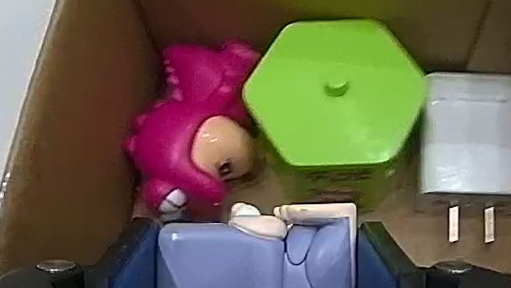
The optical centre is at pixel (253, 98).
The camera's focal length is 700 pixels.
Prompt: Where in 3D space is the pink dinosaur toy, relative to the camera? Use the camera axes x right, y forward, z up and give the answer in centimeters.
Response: (-2.4, 22.6, -2.3)

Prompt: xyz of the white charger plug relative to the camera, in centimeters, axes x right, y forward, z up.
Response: (7.4, 23.0, -2.7)

